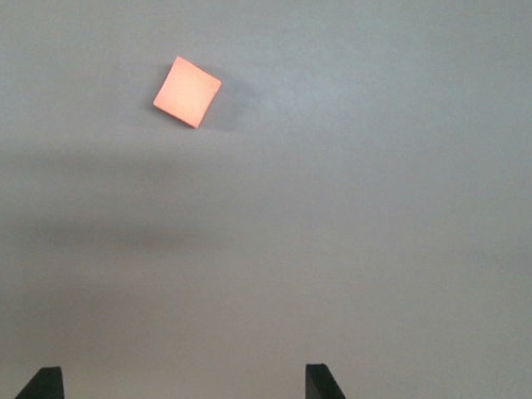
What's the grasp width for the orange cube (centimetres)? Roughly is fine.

around 6cm

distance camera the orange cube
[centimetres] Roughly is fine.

around 50cm

